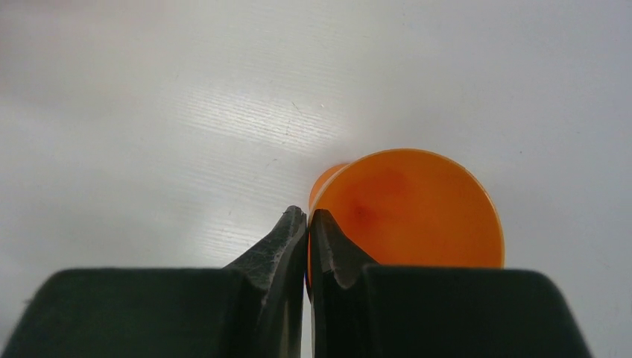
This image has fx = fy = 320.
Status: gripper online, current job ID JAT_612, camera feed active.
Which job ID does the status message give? The current job ID is JAT_612.
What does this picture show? A dark two-fingered gripper closes around the rim of an orange cup or bowl over a pale surface.
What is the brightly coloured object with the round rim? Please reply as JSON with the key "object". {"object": "cup or bowl"}
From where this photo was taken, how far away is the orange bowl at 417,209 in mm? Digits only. 187
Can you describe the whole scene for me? The view looks down at a pale, whitish surface that is mostly bare. An orange, round-rimmed container sits right of centre, with its edge between two black gripper fingers that come in from the bottom.
